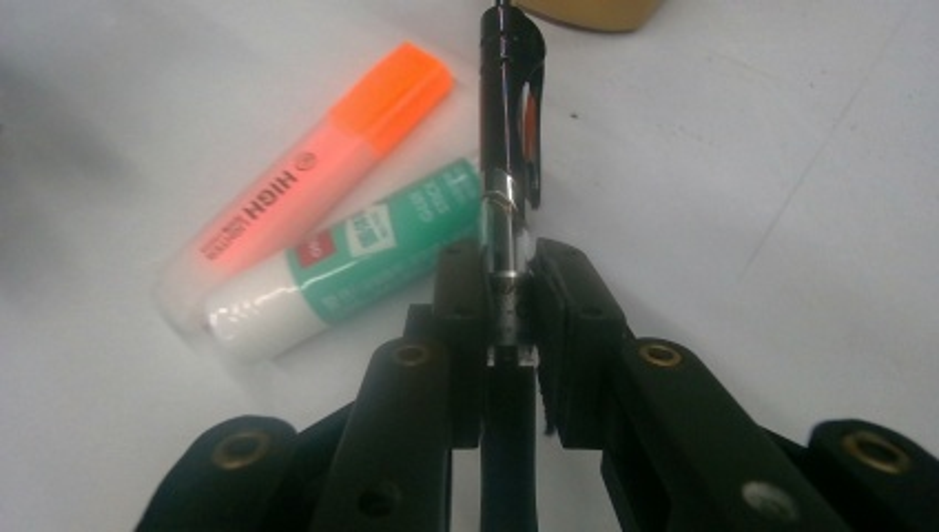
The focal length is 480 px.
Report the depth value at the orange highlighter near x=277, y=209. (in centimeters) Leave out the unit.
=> 15.0
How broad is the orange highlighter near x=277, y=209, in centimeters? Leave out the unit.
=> 2.4
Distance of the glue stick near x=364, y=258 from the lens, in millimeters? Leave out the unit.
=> 129
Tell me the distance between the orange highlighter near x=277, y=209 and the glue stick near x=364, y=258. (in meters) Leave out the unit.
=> 0.041
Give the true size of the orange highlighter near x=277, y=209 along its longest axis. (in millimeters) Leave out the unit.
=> 125
